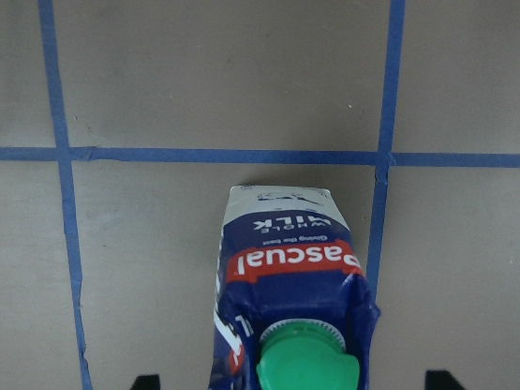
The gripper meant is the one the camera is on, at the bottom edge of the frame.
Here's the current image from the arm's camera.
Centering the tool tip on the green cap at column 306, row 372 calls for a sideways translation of 5 millimeters to the right.
